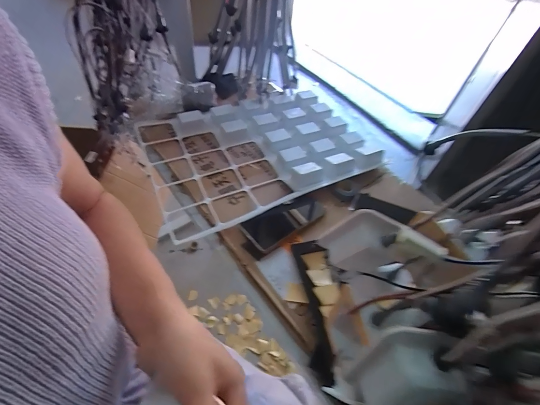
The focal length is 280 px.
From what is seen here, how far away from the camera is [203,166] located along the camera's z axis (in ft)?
1.997

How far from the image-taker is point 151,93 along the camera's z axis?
0.713 m

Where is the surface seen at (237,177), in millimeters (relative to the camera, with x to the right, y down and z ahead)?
(-68, -52, 589)

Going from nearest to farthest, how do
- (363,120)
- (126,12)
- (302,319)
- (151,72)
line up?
(302,319), (126,12), (151,72), (363,120)

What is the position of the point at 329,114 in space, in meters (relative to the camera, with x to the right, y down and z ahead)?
(0.154, -0.227, 0.721)

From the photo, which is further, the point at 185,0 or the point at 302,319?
the point at 185,0

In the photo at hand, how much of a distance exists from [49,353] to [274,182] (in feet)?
1.429

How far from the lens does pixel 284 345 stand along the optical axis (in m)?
0.420

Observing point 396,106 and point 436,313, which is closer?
point 436,313

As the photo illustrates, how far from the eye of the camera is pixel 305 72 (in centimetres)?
185.7

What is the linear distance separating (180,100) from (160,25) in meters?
0.175

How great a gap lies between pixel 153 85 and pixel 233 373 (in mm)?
667

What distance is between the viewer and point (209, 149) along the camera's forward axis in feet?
2.115

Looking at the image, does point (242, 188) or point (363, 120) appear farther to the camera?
point (363, 120)

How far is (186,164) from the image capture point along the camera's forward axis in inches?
23.71

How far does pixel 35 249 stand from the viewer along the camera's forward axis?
230mm

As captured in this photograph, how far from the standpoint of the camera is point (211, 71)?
80.4 cm

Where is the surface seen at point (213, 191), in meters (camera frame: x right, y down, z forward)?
(-0.114, -0.023, 0.570)

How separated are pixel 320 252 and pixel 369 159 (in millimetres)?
266

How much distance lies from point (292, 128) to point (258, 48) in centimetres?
20.0

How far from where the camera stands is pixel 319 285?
0.449m

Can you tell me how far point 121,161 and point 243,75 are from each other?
40.7 centimetres

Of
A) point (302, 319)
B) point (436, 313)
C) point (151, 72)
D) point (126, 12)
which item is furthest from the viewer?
point (151, 72)
